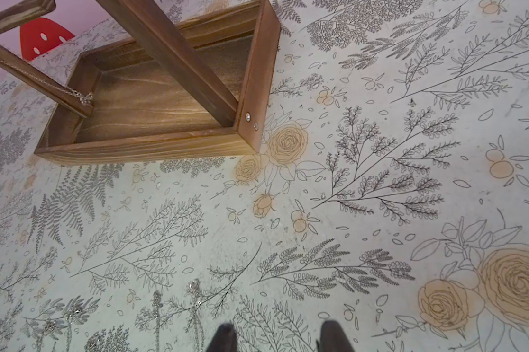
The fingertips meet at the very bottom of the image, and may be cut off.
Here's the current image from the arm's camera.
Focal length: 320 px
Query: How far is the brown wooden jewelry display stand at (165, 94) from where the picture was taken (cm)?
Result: 35.5 centimetres
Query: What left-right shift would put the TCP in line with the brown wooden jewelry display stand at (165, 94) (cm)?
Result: 12.5 centimetres to the left
